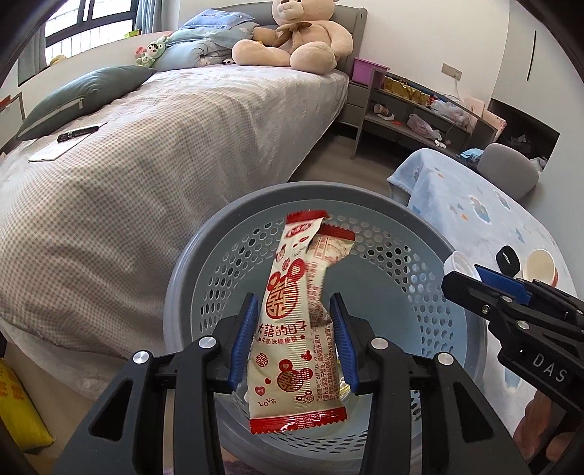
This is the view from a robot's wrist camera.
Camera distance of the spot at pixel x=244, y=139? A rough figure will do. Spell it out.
Forty-four centimetres.

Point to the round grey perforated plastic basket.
x=204, y=256

